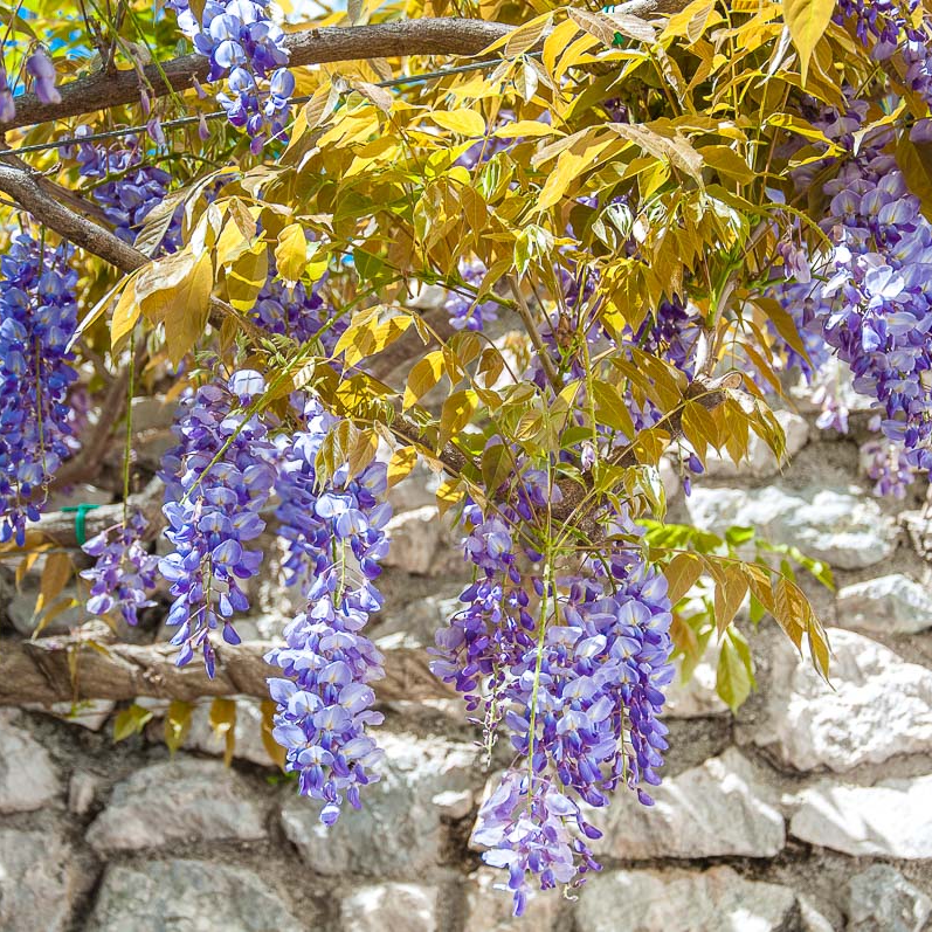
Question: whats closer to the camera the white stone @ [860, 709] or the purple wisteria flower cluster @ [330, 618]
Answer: purple wisteria flower cluster

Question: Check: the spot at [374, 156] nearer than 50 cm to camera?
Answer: No

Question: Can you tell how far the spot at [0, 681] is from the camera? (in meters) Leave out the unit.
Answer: 1.467

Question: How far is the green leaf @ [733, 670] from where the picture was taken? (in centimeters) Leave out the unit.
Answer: 144.1

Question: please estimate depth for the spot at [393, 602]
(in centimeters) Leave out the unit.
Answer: 152.5

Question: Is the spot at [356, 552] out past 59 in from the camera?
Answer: No

